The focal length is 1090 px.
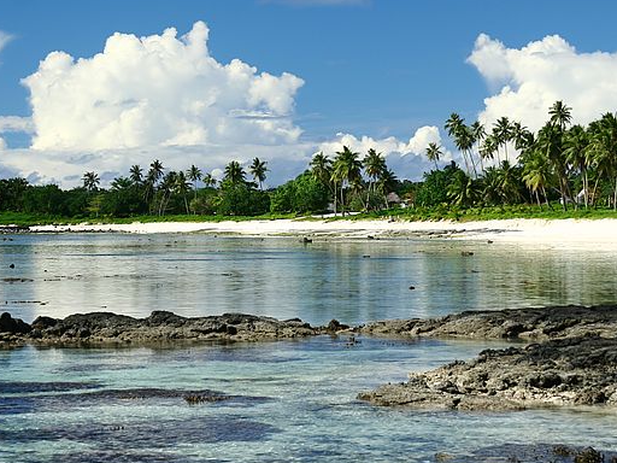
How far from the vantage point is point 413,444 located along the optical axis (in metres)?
17.2

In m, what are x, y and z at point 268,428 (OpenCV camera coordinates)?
(-0.71, 3.45, 18.97)

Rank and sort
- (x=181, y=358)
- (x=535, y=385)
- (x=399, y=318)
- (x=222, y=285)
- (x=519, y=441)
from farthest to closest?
(x=222, y=285) > (x=399, y=318) > (x=181, y=358) > (x=535, y=385) > (x=519, y=441)

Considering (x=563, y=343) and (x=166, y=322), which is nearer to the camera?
(x=563, y=343)

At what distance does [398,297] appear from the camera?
155ft

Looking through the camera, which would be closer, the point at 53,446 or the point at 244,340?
the point at 53,446

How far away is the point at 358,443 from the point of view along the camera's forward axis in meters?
17.5

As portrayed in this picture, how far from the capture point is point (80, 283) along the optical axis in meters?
61.3

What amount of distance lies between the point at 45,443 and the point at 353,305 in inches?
1050

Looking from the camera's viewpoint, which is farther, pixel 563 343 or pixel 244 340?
pixel 244 340

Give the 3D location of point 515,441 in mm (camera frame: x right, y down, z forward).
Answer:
(3315, 3375, 17201)

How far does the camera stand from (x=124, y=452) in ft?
56.4

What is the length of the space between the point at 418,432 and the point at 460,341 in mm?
12863

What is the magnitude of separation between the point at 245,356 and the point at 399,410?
30.5ft

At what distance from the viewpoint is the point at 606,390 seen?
20.7 metres

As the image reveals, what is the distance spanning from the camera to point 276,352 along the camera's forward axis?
2954cm

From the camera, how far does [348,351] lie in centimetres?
2936

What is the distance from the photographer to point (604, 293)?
45.4 meters

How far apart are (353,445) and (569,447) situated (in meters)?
3.40

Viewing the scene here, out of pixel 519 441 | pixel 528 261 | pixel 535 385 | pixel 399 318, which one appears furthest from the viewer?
pixel 528 261

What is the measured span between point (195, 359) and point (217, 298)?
66.4ft

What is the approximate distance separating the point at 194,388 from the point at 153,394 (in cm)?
112

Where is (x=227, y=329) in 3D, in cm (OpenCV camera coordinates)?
(-244, 296, 3275)
